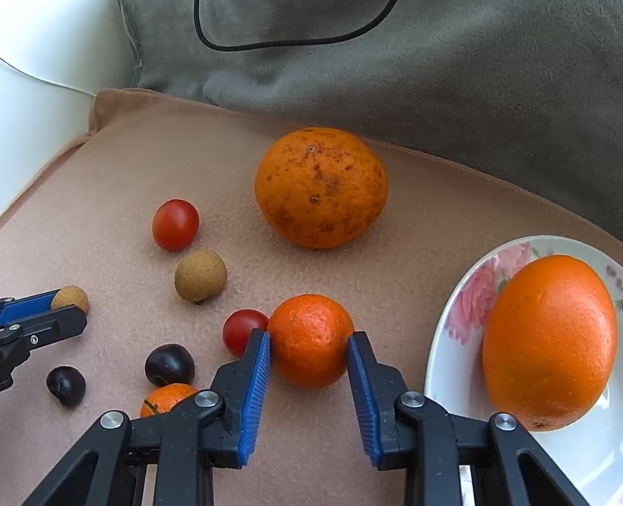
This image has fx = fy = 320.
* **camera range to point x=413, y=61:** 15.2 centimeters.
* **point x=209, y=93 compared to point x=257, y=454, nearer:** Point x=257, y=454.
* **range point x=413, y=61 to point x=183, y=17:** 23.1 centimeters.
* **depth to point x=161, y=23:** 24.1 centimeters.
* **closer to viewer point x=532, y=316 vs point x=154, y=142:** Point x=532, y=316.
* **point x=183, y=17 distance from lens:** 22.5 centimeters.
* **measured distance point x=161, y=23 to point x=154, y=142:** 14.0 centimeters.
